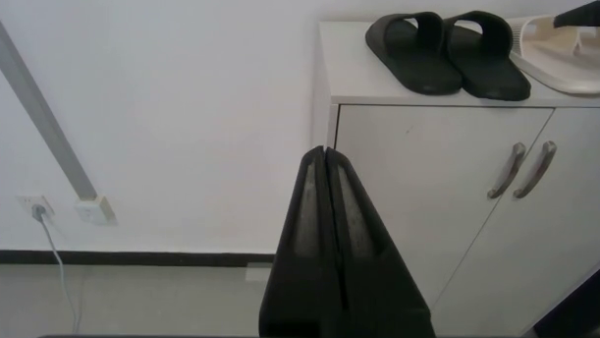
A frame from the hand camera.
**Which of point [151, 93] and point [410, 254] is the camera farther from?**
Point [151, 93] sits farther back.

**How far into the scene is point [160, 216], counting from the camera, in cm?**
84.8cm.

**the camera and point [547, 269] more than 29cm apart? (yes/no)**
Yes

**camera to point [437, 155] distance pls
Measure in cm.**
I'd say 39.3cm.

